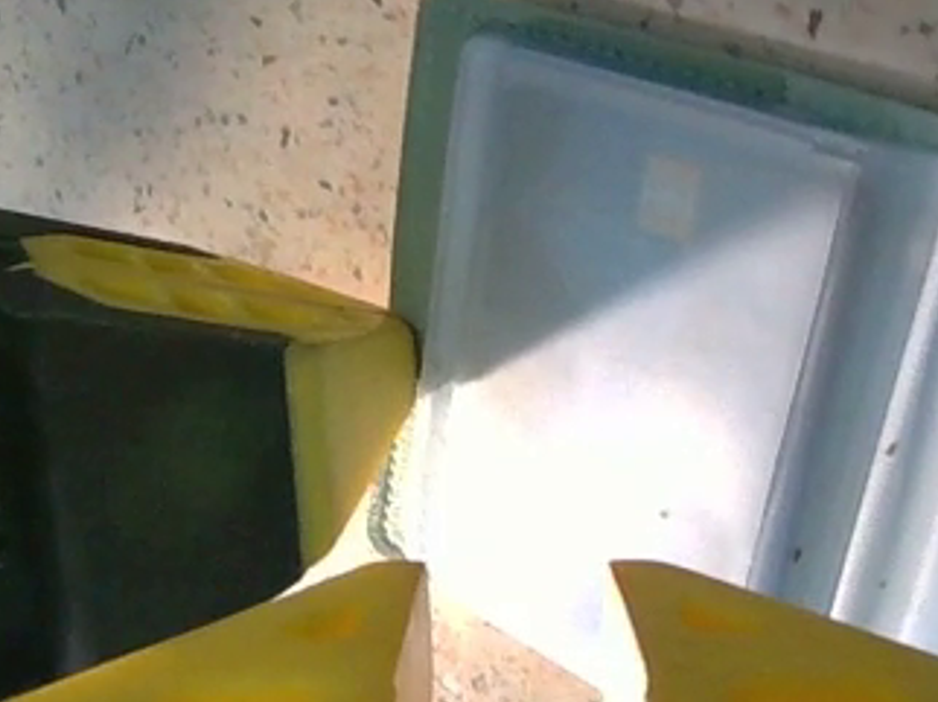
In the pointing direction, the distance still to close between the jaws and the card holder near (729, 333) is 2.3 inches.
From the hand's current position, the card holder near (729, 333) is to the right.
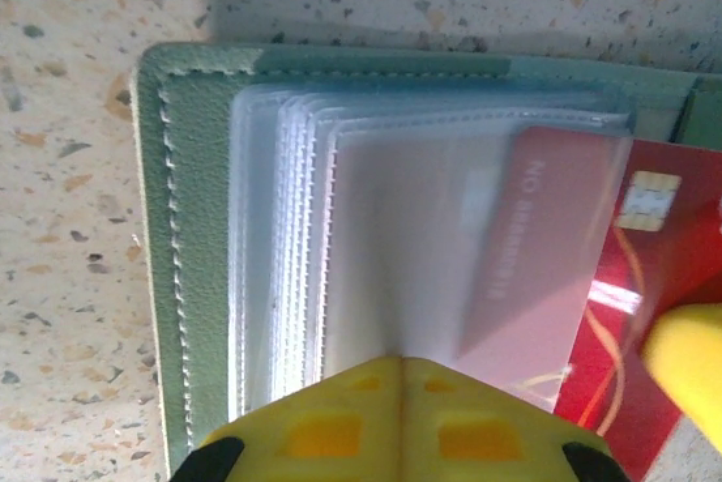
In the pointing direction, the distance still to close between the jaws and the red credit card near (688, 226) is 0.5 inches.
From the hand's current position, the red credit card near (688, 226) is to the right.
